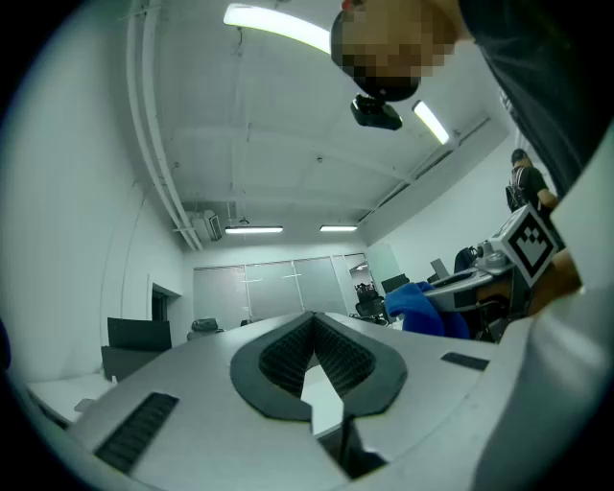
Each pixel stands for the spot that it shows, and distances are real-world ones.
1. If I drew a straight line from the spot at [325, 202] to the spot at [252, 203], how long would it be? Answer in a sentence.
The direct distance between the spot at [325, 202] and the spot at [252, 203] works out to 1.76 m.
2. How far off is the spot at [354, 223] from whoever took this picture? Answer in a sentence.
Measured from the camera, the spot at [354, 223] is 4.92 m away.
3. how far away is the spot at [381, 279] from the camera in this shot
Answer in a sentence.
The spot at [381, 279] has a depth from the camera of 4.23 m.
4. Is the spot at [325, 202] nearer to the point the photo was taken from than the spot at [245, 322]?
no
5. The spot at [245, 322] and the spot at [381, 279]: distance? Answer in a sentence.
A straight line from the spot at [245, 322] to the spot at [381, 279] would be 4.02 m long.
